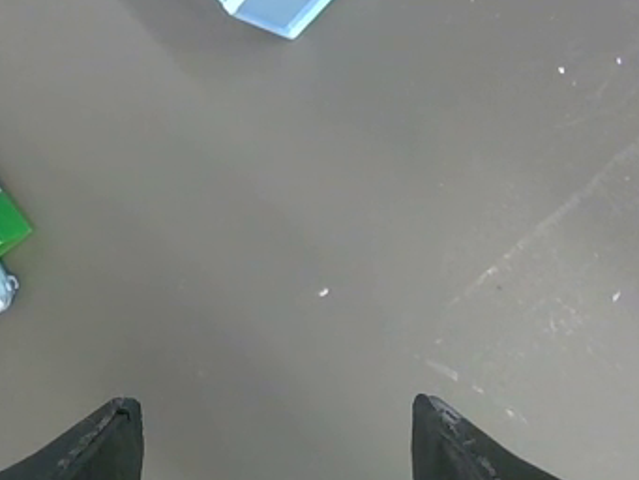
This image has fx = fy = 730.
What distance is the spot at pixel (295, 126) from the camera at? (Unit: mm)

321

How far is the spot at pixel (521, 400) away from the spot at pixel (596, 222)? (Unit: mm)

80

the camera and the spot at pixel (34, 201) less than 500 mm apart?

yes

How far from the camera would you say the spot at pixel (263, 280) is? (Unit: mm)

326

Work out how far the spot at pixel (521, 400) is from the camera's viewpoint. (Unit: mm)

313

